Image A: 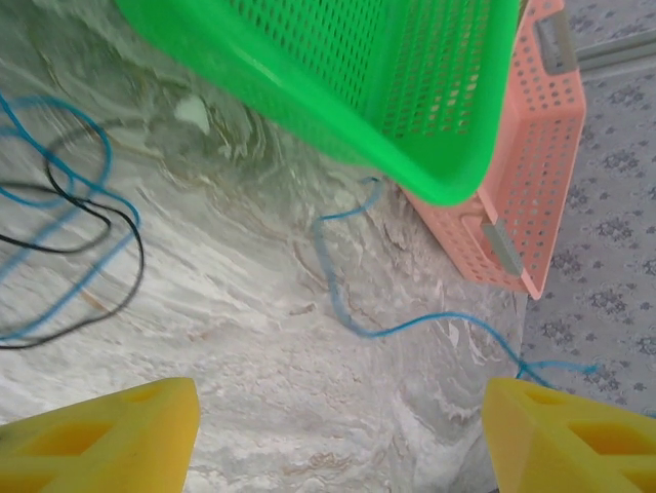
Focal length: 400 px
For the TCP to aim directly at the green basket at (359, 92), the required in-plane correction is 0.6in to the right and 1.8in up.
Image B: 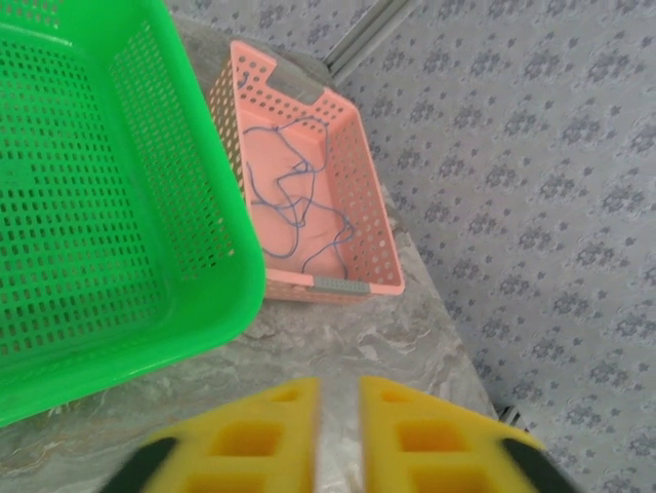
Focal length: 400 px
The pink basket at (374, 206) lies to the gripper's right.
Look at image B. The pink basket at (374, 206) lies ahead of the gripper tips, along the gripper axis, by 16.9in.
